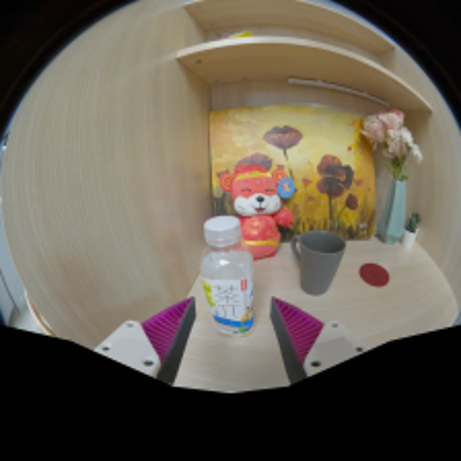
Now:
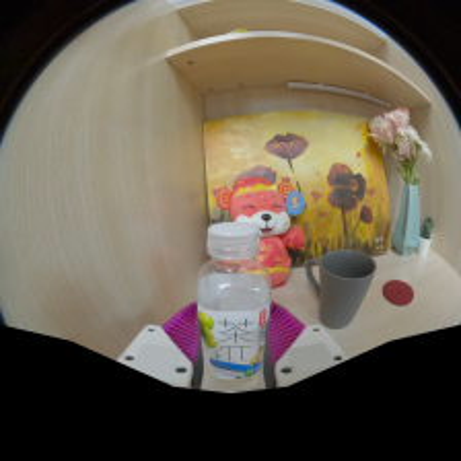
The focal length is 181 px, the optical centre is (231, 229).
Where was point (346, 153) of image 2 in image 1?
[338, 146]
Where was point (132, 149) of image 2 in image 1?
[155, 146]
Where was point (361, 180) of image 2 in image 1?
[349, 171]
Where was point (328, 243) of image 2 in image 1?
[314, 224]
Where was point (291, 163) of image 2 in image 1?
[286, 152]
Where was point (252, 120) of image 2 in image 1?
[253, 112]
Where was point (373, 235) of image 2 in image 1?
[357, 221]
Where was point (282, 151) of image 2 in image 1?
[279, 141]
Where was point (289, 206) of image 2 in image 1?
[280, 190]
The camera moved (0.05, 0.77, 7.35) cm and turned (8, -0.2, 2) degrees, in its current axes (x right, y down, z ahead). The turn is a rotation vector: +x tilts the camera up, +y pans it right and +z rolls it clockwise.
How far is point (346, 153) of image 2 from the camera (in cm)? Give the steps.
Same point in image 1: (338, 146)
Lens distortion: too large to triangulate
Depth ≈ 36.0 cm
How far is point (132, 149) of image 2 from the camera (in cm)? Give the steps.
Same point in image 1: (155, 146)
Lens distortion: too large to triangulate
Depth ≈ 17.5 cm
